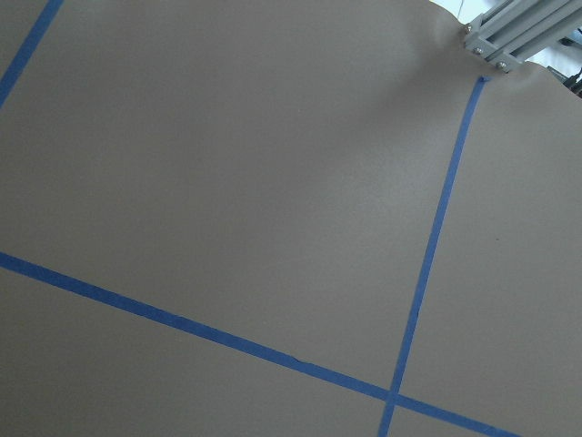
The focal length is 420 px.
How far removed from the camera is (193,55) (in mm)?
378

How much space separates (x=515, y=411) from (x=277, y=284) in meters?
0.278

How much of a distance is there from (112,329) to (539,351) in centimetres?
41.8

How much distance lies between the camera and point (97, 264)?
331 mm

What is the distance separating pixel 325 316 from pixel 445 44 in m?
0.320

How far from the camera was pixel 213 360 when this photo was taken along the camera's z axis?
346 millimetres

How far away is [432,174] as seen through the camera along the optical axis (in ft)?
1.424

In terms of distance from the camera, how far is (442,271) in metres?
0.421

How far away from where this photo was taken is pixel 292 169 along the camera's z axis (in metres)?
0.390

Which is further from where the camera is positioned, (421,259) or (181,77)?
(421,259)

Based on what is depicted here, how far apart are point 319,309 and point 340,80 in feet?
0.729

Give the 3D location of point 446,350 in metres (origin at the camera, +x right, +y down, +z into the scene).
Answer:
(0.151, 0.126, 0.410)

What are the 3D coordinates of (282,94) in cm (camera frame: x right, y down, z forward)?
(-0.9, -11.9, 39.8)

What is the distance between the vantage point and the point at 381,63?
0.435m

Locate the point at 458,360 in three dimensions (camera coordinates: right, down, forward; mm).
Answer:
(163, 136, 412)

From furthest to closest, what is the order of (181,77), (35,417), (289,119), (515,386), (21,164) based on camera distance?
(515,386), (289,119), (181,77), (21,164), (35,417)

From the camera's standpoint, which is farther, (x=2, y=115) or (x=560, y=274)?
(x=560, y=274)

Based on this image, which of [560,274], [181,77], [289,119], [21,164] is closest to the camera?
[21,164]

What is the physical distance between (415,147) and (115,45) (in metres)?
0.295

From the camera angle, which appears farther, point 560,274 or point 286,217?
point 560,274

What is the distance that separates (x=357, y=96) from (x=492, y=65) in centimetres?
17.4

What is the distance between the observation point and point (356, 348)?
384mm

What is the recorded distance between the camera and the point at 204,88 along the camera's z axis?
376 millimetres
